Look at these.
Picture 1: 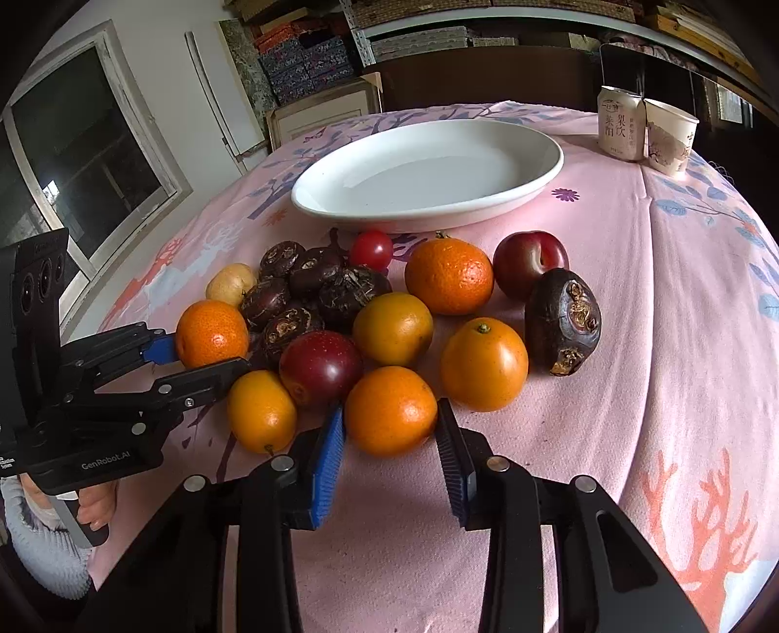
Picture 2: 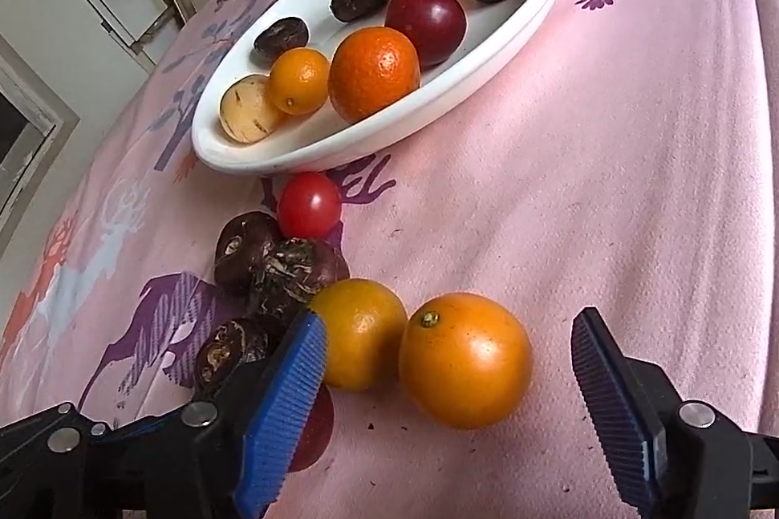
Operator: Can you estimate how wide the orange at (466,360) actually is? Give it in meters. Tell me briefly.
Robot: That'd be about 0.035 metres.
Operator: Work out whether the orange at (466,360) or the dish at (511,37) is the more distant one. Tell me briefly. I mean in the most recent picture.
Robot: Looks like the dish.
